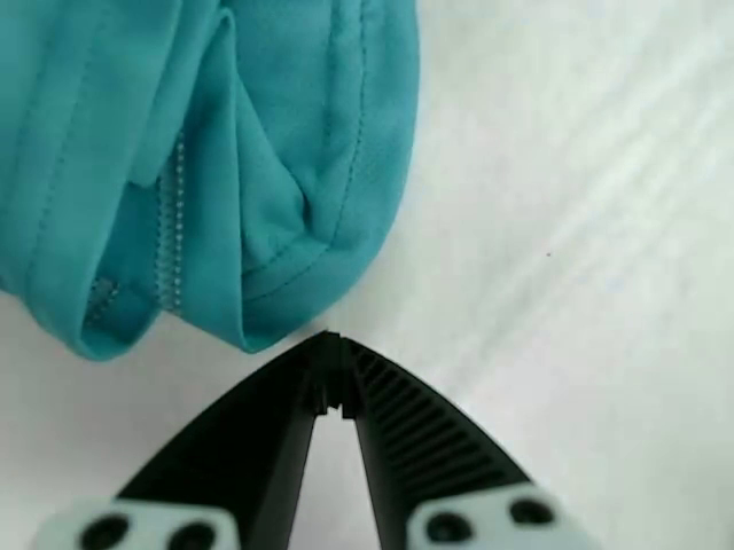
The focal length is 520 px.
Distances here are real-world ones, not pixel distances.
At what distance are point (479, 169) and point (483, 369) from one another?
0.157ft

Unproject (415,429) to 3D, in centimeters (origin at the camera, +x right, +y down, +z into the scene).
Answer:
(0.9, 2.8, 9.3)

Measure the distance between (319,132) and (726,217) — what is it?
0.304 feet

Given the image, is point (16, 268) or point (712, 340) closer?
point (16, 268)

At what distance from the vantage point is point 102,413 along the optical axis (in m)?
0.13

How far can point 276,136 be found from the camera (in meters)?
0.11

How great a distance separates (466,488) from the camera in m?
0.08

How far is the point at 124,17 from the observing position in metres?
0.09

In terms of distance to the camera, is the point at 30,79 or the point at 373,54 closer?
the point at 30,79

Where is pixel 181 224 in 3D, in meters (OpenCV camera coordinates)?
(-0.039, -0.011, 0.109)

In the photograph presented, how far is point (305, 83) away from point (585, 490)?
0.395 ft

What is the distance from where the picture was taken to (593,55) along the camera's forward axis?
0.11m

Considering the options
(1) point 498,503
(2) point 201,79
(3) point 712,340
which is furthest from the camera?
(3) point 712,340

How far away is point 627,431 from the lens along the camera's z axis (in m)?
0.13

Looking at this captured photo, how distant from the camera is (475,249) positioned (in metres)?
0.12

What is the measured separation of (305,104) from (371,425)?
6.6 centimetres

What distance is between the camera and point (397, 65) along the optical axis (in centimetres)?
10.7

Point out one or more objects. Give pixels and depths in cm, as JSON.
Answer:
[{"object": "teal shirt", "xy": [229, 149], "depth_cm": 10.4}]
